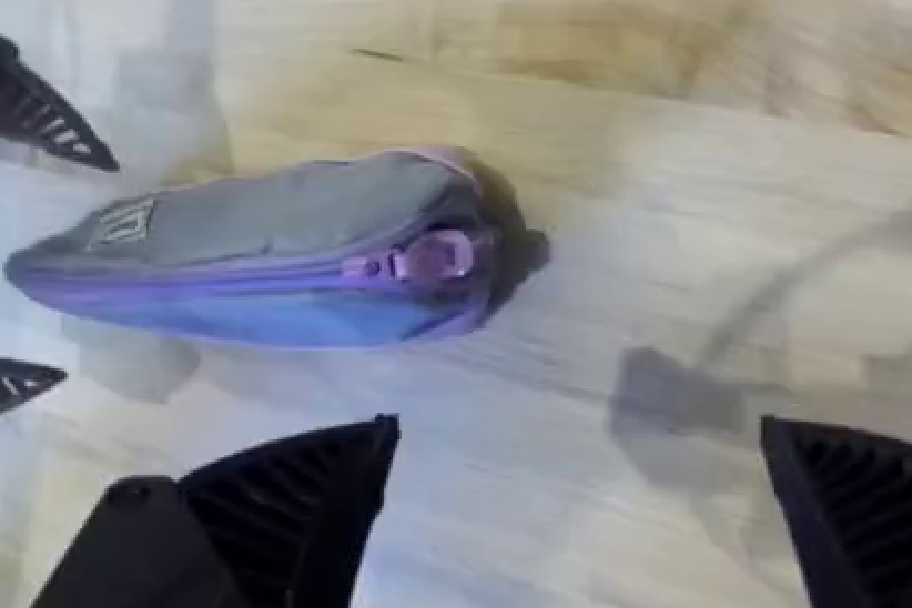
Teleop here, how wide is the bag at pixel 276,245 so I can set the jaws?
73 millimetres
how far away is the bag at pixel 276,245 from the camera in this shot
304 millimetres
